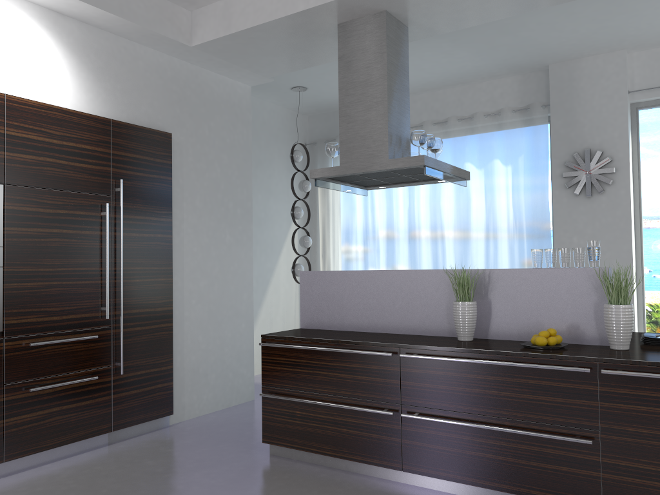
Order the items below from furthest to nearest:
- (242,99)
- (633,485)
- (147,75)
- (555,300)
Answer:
(242,99) → (147,75) → (555,300) → (633,485)

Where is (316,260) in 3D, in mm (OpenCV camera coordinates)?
(-194, 176, 8019)

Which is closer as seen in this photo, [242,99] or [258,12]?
[258,12]

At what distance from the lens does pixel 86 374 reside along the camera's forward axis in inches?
165

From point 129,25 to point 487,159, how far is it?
13.6ft

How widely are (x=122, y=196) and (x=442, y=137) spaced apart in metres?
4.08

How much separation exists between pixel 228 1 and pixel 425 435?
3.58m

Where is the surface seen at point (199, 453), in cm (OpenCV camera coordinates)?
(-94, 148, 412)

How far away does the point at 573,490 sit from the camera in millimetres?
2905

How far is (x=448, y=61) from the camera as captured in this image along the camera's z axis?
20.0 feet

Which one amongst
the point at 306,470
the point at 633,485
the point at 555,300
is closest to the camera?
the point at 633,485

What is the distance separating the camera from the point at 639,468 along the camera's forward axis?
2.75 metres

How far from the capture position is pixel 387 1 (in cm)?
405

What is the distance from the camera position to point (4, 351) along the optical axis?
12.1 ft

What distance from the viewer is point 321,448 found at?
376cm

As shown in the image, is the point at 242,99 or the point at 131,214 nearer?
the point at 131,214

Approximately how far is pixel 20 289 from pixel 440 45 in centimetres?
430

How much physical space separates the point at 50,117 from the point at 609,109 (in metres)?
5.22

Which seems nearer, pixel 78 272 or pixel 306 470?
pixel 306 470

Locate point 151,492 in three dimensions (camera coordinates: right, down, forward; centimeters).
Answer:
(-106, 146, 340)

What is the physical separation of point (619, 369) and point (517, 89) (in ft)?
14.9

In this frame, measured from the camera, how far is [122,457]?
13.3 ft

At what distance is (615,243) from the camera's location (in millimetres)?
5840
